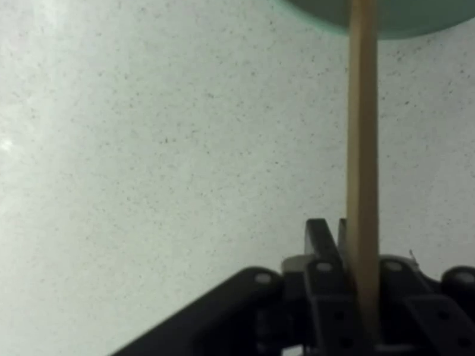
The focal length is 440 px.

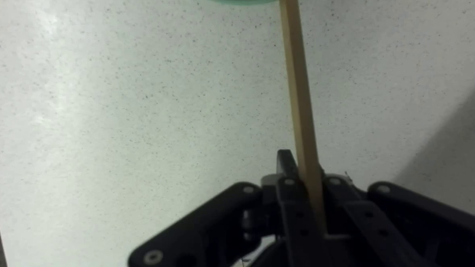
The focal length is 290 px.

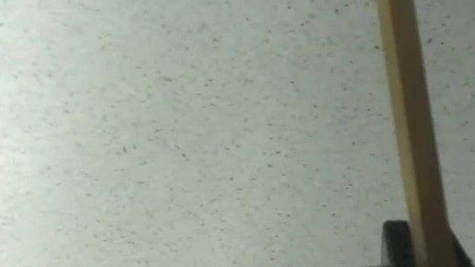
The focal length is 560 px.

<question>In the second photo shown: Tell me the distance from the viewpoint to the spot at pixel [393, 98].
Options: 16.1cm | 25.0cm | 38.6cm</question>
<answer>38.6cm</answer>
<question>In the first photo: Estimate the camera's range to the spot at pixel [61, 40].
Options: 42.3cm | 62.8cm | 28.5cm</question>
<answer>28.5cm</answer>
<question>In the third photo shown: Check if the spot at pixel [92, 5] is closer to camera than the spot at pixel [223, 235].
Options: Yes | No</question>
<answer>Yes</answer>
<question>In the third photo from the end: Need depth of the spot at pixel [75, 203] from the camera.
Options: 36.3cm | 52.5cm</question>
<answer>36.3cm</answer>
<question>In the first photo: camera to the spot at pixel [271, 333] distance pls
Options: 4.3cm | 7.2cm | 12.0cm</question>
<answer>12.0cm</answer>
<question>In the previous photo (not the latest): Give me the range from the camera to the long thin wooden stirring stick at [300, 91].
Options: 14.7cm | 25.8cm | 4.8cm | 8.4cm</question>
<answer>14.7cm</answer>
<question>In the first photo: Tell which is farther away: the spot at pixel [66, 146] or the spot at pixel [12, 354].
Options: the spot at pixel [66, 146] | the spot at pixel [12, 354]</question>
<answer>the spot at pixel [12, 354]</answer>
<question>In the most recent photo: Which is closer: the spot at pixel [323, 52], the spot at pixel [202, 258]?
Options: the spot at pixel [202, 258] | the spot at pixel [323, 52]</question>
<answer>the spot at pixel [323, 52]</answer>
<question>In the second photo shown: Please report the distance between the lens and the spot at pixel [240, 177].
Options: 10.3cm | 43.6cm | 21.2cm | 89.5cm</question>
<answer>43.6cm</answer>
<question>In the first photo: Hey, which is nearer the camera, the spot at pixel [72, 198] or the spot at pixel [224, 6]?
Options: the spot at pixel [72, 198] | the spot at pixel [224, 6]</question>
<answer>the spot at pixel [224, 6]</answer>
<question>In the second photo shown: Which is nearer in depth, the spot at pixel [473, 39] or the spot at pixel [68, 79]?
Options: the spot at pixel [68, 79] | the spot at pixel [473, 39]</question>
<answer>the spot at pixel [68, 79]</answer>
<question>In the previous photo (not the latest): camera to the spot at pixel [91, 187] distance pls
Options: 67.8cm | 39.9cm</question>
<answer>39.9cm</answer>
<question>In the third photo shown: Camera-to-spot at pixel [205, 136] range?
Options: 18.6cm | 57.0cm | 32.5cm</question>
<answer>32.5cm</answer>
